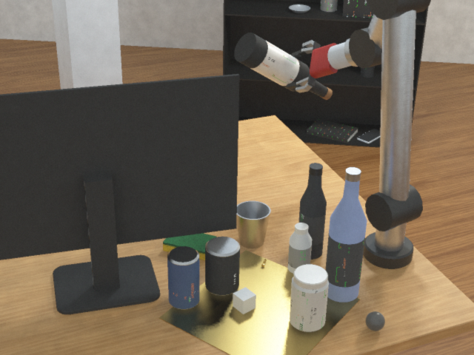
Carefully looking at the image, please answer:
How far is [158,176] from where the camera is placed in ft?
5.339

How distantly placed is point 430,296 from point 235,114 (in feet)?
1.919

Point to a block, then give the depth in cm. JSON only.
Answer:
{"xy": [244, 300], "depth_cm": 163.3}

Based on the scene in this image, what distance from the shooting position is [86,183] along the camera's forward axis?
1.561 m

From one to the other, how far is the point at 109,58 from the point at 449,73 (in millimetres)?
2232

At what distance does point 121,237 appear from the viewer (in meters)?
1.675

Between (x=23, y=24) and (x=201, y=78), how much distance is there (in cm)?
356.9

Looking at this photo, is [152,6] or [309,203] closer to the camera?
[309,203]

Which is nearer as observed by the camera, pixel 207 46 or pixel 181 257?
pixel 181 257

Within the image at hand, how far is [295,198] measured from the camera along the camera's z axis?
2067mm

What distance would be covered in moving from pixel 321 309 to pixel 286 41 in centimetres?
231.8

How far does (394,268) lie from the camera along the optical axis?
1.794 m

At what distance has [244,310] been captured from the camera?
1.646 metres

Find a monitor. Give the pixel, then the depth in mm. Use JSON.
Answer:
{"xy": [115, 178], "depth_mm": 1604}

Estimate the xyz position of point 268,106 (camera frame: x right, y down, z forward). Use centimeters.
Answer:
(15.5, -34.9, 388.3)

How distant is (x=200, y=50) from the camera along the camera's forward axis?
15.585 feet

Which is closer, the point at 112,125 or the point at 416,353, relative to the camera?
the point at 112,125

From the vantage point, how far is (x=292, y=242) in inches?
68.59

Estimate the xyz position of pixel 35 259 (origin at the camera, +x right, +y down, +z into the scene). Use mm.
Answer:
(-463, 190, 1808)
